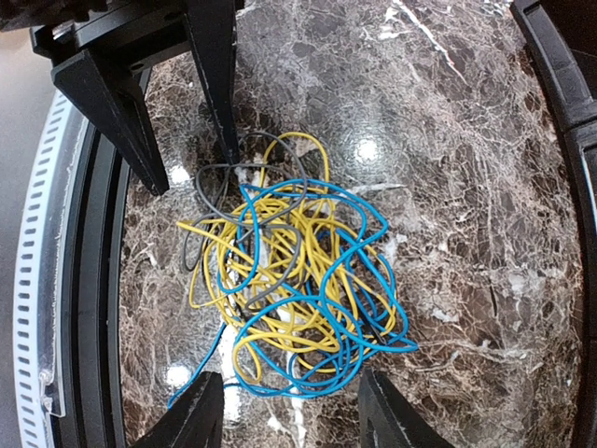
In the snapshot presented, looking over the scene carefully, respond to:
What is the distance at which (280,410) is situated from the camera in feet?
0.503

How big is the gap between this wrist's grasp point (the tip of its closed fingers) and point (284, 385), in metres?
0.072

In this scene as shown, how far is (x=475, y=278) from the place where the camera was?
0.508ft

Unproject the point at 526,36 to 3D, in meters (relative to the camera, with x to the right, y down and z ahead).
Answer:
(0.174, -0.138, 0.161)

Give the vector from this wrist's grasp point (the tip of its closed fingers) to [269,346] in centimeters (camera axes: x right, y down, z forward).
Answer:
(-1.1, 1.4, 7.0)

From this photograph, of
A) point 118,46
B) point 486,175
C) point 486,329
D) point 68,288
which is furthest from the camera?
point 68,288

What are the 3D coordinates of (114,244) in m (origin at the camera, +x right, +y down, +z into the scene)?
(-0.119, 0.013, 0.195)

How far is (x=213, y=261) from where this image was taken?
0.592ft

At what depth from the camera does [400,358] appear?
15.1cm

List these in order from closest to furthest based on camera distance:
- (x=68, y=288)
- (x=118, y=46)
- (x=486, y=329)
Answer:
(x=118, y=46), (x=486, y=329), (x=68, y=288)

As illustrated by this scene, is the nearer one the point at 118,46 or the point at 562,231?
the point at 118,46

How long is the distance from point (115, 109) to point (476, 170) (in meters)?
0.196

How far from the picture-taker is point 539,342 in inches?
5.42

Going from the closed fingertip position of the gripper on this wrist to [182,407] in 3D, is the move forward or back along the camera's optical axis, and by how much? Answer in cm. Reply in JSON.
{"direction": "back", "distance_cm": 2.4}

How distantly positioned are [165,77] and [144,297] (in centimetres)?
17.1

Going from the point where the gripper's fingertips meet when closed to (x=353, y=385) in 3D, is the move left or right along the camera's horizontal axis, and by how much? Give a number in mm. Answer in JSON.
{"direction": "right", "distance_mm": 33}

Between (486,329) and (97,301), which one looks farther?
(97,301)

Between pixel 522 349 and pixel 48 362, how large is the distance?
31.7 centimetres

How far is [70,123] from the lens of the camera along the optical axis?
0.233 metres

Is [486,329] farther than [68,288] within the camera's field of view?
No

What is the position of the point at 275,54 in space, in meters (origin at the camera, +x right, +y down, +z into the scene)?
(-0.010, -0.126, 0.215)

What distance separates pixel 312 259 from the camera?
0.158 metres

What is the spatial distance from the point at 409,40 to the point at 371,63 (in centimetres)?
4.1

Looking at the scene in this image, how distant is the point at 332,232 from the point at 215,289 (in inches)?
2.86

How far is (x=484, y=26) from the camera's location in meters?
0.197

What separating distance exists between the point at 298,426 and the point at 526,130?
23.4 centimetres

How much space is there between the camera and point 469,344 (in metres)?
0.146
